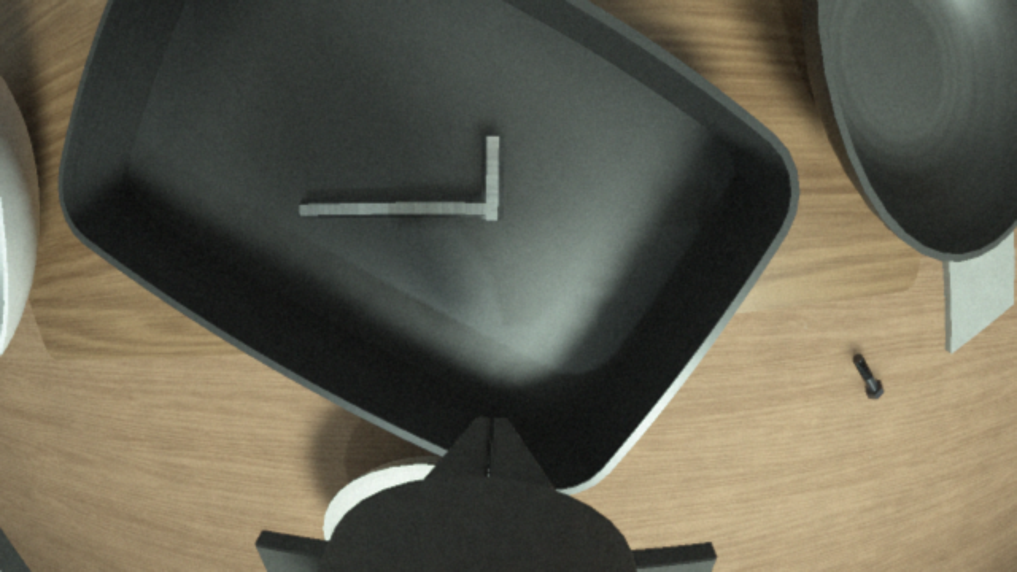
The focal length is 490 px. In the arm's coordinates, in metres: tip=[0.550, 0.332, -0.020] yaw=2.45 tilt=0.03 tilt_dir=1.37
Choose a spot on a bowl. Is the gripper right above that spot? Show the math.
Bowl: at (922, 115)
Going straight down, the gripper lands at: (495, 371)
Error right in the image ≈ 0.185 m
Error up in the image ≈ 0.113 m
Image right, in the arm's axes = (cos(yaw), sin(yaw)) = (cos(2.45), sin(2.45)) = (-0.770, 0.638)
Image up, in the arm's axes = (-sin(yaw), cos(yaw)) = (-0.638, -0.770)
Move = error right × image right + error up × image up = 0.185 × (-0.770, 0.638) + 0.113 × (-0.638, -0.770) = (-0.215, 0.031) m
Goal = tip + move = (0.550, 0.332) + (-0.215, 0.031) = (0.335, 0.363) m
Distance to move = √((-0.215)² + 0.031²) = 0.217 m
Lined up (within 0.02 m)? 0.217 ≥ 0.02, so no
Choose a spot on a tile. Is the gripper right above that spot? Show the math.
Tile: at (978, 293)
Going straight down, the gripper lands at: (495, 371)
Error right in the image ≈ 0.256 m
Error up in the image ≈ 0.031 m
Image right, in the arm's axes = (cos(yaw), sin(yaw)) = (cos(2.45), sin(2.45)) = (-0.770, 0.638)
Image up, in the arm's axes = (-sin(yaw), cos(yaw)) = (-0.638, -0.770)
Move = error right × image right + error up × image up = 0.256 × (-0.770, 0.638) + 0.031 × (-0.638, -0.770) = (-0.217, 0.139) m
Goal = tip + move = (0.550, 0.332) + (-0.217, 0.139) = (0.333, 0.471) m
Distance to move = √((-0.217)² + 0.139²) = 0.258 m
Lined up (within 0.02 m)? 0.258 ≥ 0.02, so no
